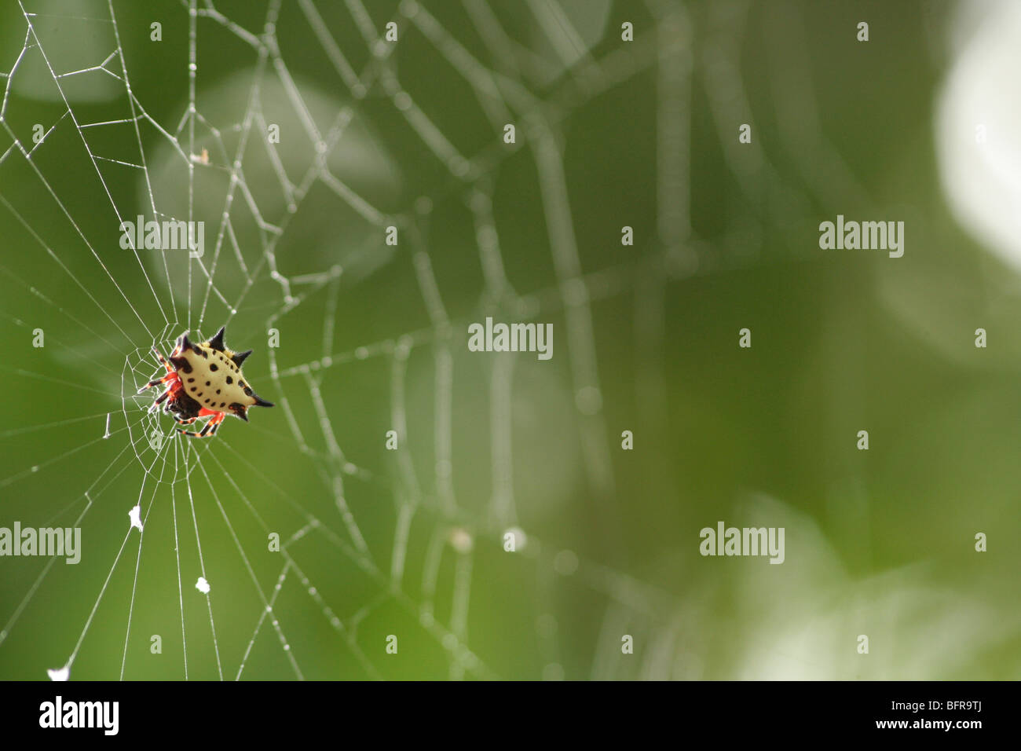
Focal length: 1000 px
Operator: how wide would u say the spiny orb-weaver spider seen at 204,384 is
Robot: 1.1 centimetres
